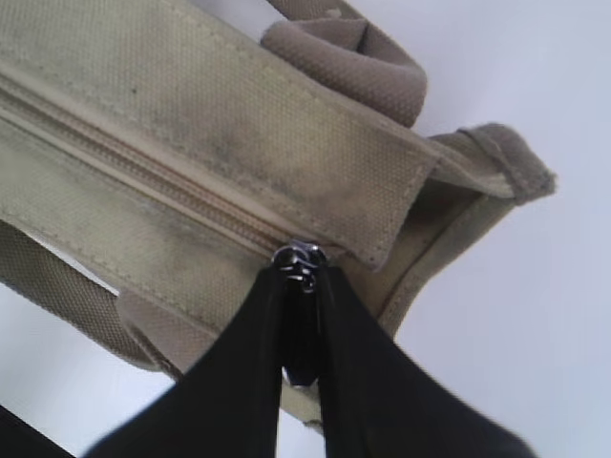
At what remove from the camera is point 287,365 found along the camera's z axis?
0.378 ft

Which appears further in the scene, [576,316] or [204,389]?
[576,316]

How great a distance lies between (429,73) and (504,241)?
11.2 cm

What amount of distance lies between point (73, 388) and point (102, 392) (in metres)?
0.02

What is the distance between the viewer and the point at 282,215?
4.77 inches

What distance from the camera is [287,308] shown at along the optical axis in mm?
113

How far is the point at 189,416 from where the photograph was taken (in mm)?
63

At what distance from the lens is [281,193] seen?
12.0cm

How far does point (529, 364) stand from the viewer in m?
0.30

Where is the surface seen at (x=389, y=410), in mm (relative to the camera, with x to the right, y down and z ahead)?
(11, 27, 65)

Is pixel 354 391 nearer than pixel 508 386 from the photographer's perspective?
Yes

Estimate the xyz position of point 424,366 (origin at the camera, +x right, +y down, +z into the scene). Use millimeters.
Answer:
(74, 99, 301)

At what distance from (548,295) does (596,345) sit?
1.73 inches

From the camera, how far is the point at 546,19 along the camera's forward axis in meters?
0.28

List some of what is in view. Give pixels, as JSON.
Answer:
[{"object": "closed zipper", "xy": [144, 167]}]

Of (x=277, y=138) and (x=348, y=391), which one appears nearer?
(x=348, y=391)

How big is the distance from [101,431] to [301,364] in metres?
0.27

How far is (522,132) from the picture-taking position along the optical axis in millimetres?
282
